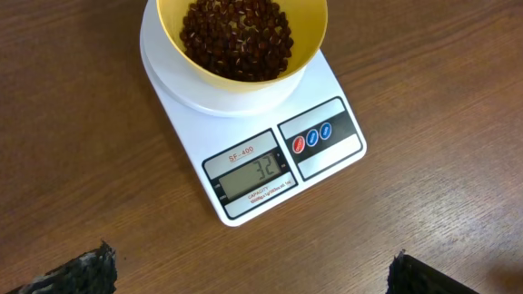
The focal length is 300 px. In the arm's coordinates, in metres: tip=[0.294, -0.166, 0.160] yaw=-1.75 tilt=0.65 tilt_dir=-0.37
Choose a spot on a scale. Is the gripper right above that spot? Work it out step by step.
Scale: at (270, 139)
Going straight down, the gripper lands at: (229, 235)
Offset right in the image ≈ 0.033 m
Offset up in the image ≈ 0.083 m
Image right, in the arm's axes = (cos(yaw), sin(yaw)) = (cos(-1.75), sin(-1.75)) = (-0.178, -0.984)
Image up, in the arm's axes = (-sin(yaw), cos(yaw)) = (0.984, -0.178)
Move = offset right * image right + offset up * image up = 0.033 * (-0.178, -0.984) + 0.083 * (0.984, -0.178) = (0.076, -0.047) m
Goal = tip + move = (0.294, -0.166) + (0.076, -0.047) = (0.370, -0.213) m
Distance to move = sqrt(0.076^2 + (-0.047)^2) = 0.089 m
Lined up (within 0.02 m)? 0.089 >= 0.02, so no
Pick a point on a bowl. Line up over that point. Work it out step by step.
Bowl: at (310, 23)
Going straight down, the gripper lands at: (229, 235)
Offset right in the image ≈ 0.056 m
Offset up in the image ≈ 0.165 m
Image right, in the arm's axes = (cos(yaw), sin(yaw)) = (cos(-1.75), sin(-1.75)) = (-0.178, -0.984)
Image up, in the arm's axes = (-sin(yaw), cos(yaw)) = (0.984, -0.178)
Move = offset right * image right + offset up * image up = 0.056 * (-0.178, -0.984) + 0.165 * (0.984, -0.178) = (0.152, -0.084) m
Goal = tip + move = (0.294, -0.166) + (0.152, -0.084) = (0.446, -0.250) m
Distance to move = sqrt(0.152^2 + (-0.084)^2) = 0.174 m
Lined up before moving (within 0.02 m)? 0.174 >= 0.02, so no
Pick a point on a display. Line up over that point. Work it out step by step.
Display: at (255, 172)
Going straight down, the gripper lands at: (229, 235)
Offset right in the image ≈ 0.021 m
Offset up in the image ≈ 0.054 m
Image right, in the arm's axes = (cos(yaw), sin(yaw)) = (cos(-1.75), sin(-1.75)) = (-0.178, -0.984)
Image up, in the arm's axes = (-sin(yaw), cos(yaw)) = (0.984, -0.178)
Move = offset right * image right + offset up * image up = 0.021 * (-0.178, -0.984) + 0.054 * (0.984, -0.178) = (0.049, -0.030) m
Goal = tip + move = (0.294, -0.166) + (0.049, -0.030) = (0.343, -0.196) m
Distance to move = sqrt(0.049^2 + (-0.030)^2) = 0.057 m
Lined up before moving (within 0.02 m)? 0.057 >= 0.02, so no
